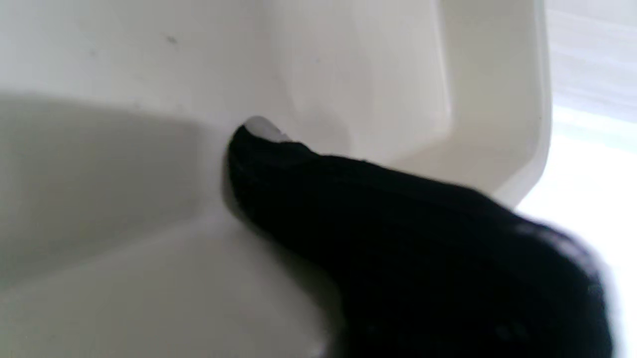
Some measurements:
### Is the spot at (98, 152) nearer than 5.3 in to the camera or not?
yes

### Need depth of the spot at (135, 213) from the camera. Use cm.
roughly 10.1 cm

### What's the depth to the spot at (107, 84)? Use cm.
roughly 9.1 cm

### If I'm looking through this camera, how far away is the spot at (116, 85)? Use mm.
roughly 93 mm

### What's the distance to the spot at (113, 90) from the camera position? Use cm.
roughly 9.2 cm

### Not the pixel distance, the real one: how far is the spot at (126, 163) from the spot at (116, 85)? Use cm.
roughly 2.7 cm

